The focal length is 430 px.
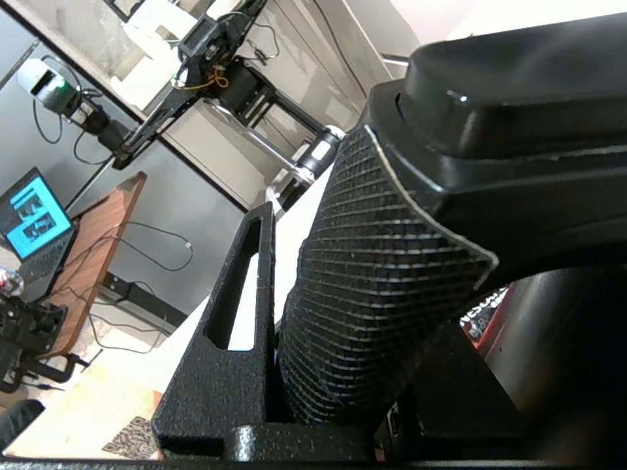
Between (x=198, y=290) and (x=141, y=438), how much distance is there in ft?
4.970

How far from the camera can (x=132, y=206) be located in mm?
1083

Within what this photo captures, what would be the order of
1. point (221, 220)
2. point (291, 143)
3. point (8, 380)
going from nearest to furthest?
point (8, 380), point (291, 143), point (221, 220)

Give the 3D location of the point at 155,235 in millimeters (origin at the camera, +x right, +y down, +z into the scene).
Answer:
(-621, 1, 1626)

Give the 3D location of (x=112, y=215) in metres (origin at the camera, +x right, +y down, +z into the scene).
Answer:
(-0.539, -0.054, 1.097)

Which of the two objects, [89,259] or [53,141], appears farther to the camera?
[53,141]

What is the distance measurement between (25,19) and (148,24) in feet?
1.130

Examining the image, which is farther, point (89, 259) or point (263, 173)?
point (263, 173)

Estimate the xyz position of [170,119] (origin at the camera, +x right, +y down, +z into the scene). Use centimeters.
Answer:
(-44.3, -35.6, 128.2)

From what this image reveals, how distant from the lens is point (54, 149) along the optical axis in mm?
1275

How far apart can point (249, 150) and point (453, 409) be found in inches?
69.09

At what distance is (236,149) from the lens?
173.7 centimetres

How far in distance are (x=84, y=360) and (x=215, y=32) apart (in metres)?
0.886

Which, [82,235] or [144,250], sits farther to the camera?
[144,250]

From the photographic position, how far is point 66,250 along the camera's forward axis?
3.675ft

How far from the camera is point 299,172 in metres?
1.251

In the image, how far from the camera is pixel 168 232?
1652mm

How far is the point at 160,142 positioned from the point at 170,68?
1.319 feet

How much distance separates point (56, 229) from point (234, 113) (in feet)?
2.063

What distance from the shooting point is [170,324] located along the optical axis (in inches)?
55.99

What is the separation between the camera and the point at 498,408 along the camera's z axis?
75 millimetres

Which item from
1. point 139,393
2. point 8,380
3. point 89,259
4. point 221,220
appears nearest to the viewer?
point 139,393

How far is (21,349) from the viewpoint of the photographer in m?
0.844
